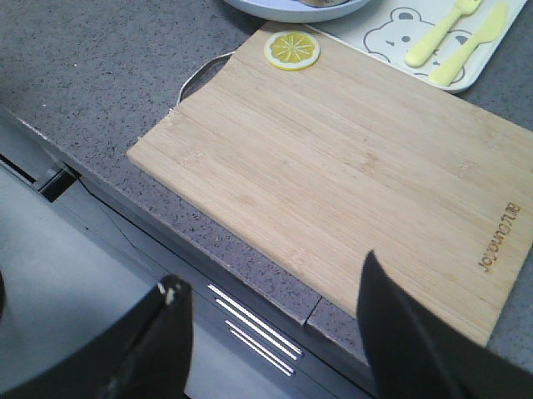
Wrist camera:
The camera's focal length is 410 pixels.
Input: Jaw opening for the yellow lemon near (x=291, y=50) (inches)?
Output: Approx. 2.3 in
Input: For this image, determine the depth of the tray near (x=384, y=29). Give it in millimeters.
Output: Approx. 472 mm
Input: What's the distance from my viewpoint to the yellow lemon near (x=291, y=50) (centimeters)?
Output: Approx. 43.4 cm
